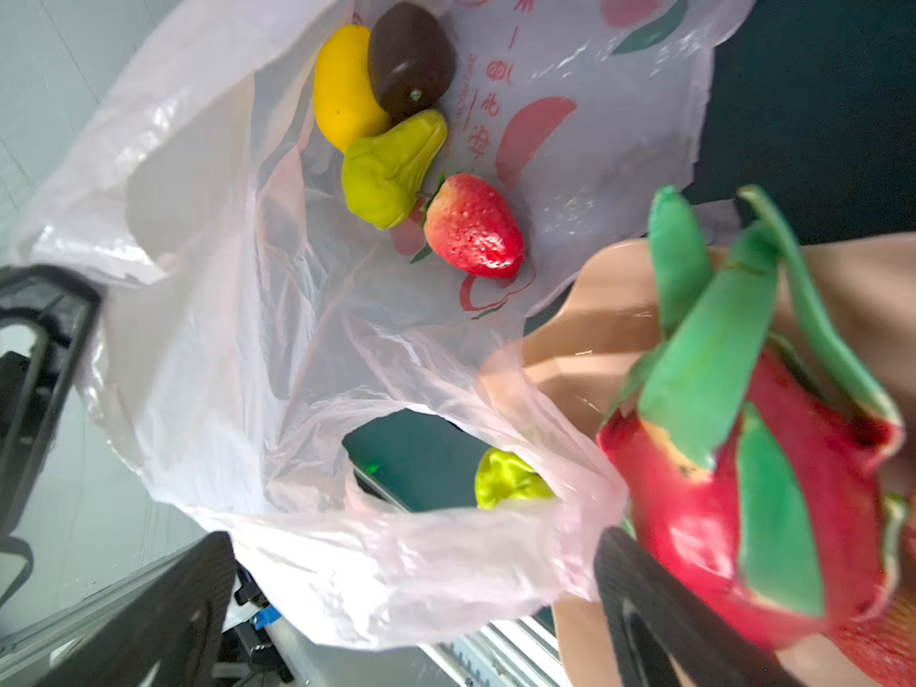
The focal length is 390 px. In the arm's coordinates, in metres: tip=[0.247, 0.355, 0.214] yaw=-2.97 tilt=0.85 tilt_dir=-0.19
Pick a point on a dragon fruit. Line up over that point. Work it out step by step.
Dragon fruit: at (761, 511)
Going straight down, the gripper lands at: (647, 374)
Error right in the picture ~ 0.059 m
Error up in the picture ~ -0.011 m
Picture right, in the arm's axes = (cos(yaw), sin(yaw)) = (cos(-2.97), sin(-2.97)) = (-0.985, -0.171)
Picture up, in the arm's axes = (-sin(yaw), cos(yaw)) = (0.171, -0.985)
Move = error right * picture right + error up * picture up = 0.059 * (-0.985, -0.171) + (-0.011) * (0.171, -0.985) = (-0.060, 0.001) m
New position = tip + move = (0.247, 0.355) + (-0.060, 0.001) = (0.187, 0.356) m
Distance to move = sqrt((-0.060)**2 + 0.001**2) = 0.060 m
Lined up to begin with (within 0.02 m)? 0.060 >= 0.02, so no
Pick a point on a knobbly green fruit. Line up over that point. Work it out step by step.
Knobbly green fruit: at (387, 161)
Going straight down, the gripper lands at: (647, 374)
Error right in the picture ~ -0.167 m
Error up in the picture ~ 0.128 m
Picture right, in the arm's axes = (cos(yaw), sin(yaw)) = (cos(-2.97), sin(-2.97)) = (-0.985, -0.171)
Picture up, in the arm's axes = (-sin(yaw), cos(yaw)) = (0.171, -0.985)
Move = error right * picture right + error up * picture up = -0.167 * (-0.985, -0.171) + 0.128 * (0.171, -0.985) = (0.186, -0.098) m
New position = tip + move = (0.247, 0.355) + (0.186, -0.098) = (0.433, 0.257) m
Distance to move = sqrt(0.186**2 + (-0.098)**2) = 0.210 m
Lined up to begin with (within 0.02 m)? 0.210 >= 0.02, so no
